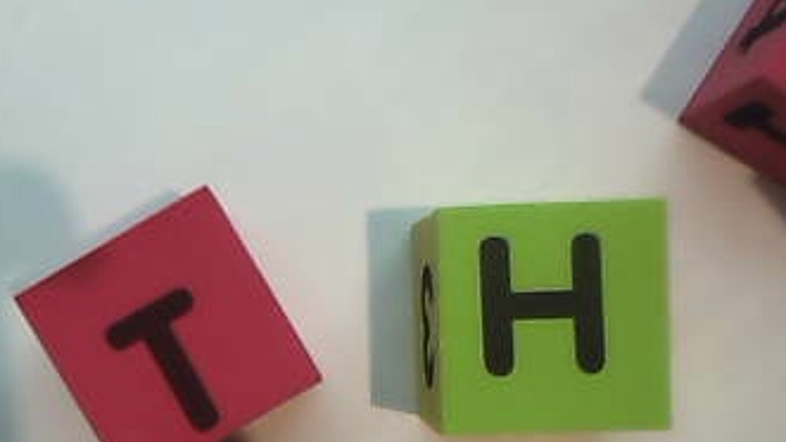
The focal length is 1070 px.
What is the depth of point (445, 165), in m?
0.286
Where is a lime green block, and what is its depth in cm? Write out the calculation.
Pixel: (540, 298)
Edge pixels: (539, 205), (545, 430)
Apparent size = sqrt((545 - 539)**2 + (430 - 205)**2) = 225 px
Real size ~ 5.0 cm
Depth = focal length * real size / apparent size = 1070 * 5.0 / 225 = 23.8 cm
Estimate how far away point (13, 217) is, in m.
0.287
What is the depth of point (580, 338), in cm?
23.6
